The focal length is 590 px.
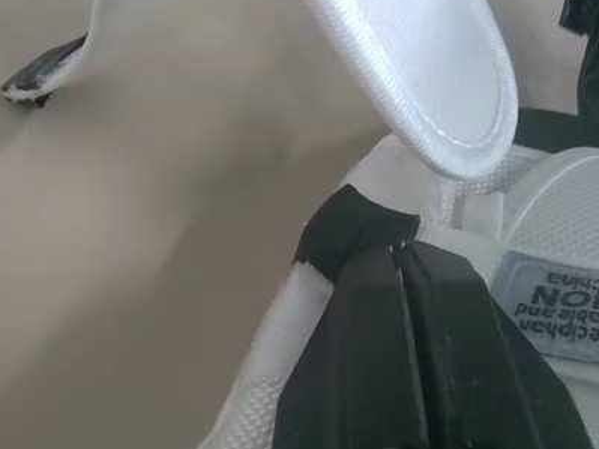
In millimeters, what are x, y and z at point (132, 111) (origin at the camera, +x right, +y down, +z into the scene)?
(-39, -27, 144)

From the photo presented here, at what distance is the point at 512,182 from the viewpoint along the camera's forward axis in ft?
0.382

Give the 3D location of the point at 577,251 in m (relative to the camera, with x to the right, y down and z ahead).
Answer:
(0.047, 0.004, 0.097)

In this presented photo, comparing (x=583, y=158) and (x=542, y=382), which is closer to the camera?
(x=542, y=382)

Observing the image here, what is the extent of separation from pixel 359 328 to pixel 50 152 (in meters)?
0.091

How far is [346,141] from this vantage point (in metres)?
0.160

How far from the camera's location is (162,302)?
0.118 m

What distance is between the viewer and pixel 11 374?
104 mm

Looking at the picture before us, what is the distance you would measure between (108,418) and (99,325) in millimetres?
18

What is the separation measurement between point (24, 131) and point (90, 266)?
37mm

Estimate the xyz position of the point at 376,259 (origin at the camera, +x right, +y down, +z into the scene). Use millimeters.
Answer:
(12, 5, 88)

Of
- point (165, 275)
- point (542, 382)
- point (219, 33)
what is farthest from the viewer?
point (219, 33)

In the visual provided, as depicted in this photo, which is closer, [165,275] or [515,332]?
[515,332]

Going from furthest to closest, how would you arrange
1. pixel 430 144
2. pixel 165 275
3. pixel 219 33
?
1. pixel 219 33
2. pixel 165 275
3. pixel 430 144

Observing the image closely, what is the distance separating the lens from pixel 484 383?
0.196 ft

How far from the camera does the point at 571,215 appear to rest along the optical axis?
0.105 metres

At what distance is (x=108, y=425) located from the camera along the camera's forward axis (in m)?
0.102

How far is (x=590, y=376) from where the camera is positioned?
8.2cm

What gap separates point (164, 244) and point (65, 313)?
24 millimetres

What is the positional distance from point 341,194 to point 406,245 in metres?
0.019

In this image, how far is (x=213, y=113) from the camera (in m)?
0.151
